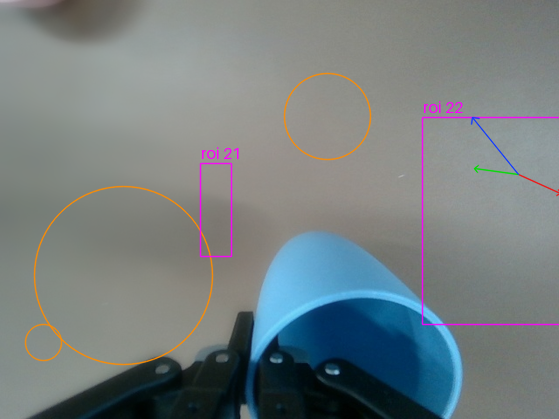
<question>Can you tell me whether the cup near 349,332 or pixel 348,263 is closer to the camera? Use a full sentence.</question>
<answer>For the cup near 349,332 versus pixel 348,263, closer to the camera is pixel 348,263.</answer>
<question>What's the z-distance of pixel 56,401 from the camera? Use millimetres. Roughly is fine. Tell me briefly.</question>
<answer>The photo places pixel 56,401 at a depth of 398 millimeters.</answer>
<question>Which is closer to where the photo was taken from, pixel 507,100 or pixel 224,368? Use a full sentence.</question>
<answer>For pixel 507,100 versus pixel 224,368, closer to the camera is pixel 224,368.</answer>
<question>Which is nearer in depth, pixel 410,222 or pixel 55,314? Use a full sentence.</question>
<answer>For pixel 410,222 versus pixel 55,314, closer to the camera is pixel 410,222.</answer>
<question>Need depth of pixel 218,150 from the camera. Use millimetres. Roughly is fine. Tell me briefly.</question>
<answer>Looking through the camera, pixel 218,150 is about 320 millimeters away.</answer>
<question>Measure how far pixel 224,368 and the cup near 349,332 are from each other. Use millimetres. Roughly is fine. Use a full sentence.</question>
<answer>The real-world distance between pixel 224,368 and the cup near 349,332 is approximately 101 millimeters.</answer>
